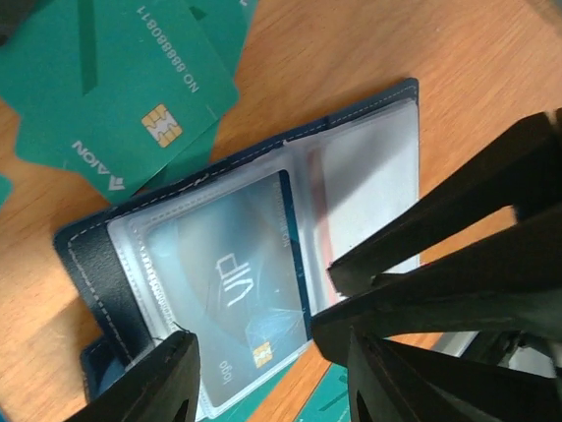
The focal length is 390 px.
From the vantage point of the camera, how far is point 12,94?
0.091 metres

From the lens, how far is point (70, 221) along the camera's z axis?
109 mm

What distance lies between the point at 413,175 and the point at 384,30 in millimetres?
66

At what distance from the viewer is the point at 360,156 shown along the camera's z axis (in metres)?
0.161

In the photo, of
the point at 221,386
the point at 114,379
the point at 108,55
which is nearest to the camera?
the point at 108,55

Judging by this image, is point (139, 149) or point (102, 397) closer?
point (102, 397)

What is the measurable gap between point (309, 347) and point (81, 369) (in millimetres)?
108

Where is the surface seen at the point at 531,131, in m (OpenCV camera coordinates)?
(0.067, -0.021, 0.104)

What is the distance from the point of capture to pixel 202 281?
0.132 meters

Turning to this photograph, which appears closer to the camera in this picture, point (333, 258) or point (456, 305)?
point (456, 305)

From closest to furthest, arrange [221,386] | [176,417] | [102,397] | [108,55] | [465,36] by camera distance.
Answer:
1. [102,397]
2. [176,417]
3. [108,55]
4. [221,386]
5. [465,36]

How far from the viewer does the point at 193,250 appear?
127 mm

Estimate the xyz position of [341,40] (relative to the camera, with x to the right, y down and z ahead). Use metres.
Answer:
(0.023, -0.064, 0.146)

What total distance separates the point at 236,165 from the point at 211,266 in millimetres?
36

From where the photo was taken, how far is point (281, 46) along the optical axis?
0.132 meters

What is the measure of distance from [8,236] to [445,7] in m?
0.193

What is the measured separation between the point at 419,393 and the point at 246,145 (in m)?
0.097

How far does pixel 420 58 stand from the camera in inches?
6.92

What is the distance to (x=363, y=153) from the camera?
16.2 centimetres

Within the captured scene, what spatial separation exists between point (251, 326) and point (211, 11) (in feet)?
0.364

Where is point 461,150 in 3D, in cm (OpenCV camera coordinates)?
(10.2, -3.5, 22.0)

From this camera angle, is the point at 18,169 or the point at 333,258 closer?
the point at 18,169

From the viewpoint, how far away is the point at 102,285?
4.56 inches
